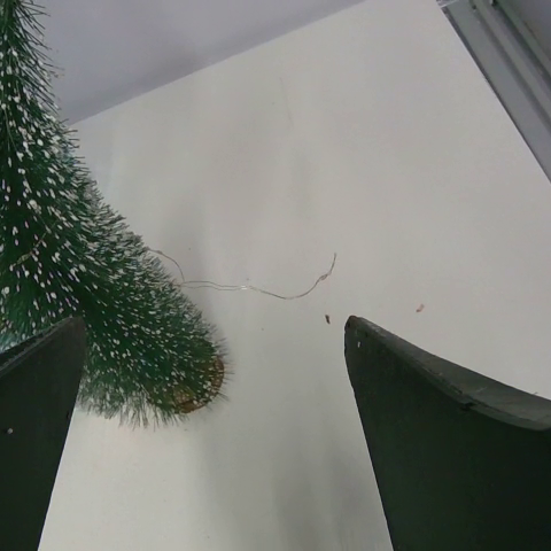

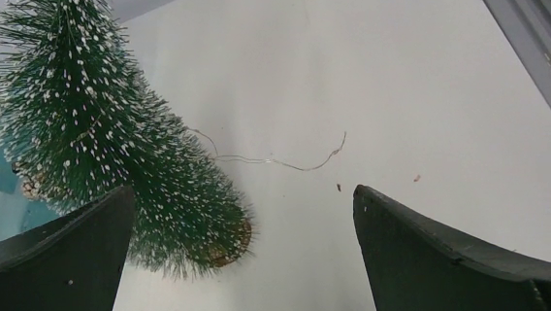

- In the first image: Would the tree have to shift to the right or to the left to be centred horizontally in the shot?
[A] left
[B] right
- B
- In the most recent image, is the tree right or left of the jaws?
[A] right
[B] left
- B
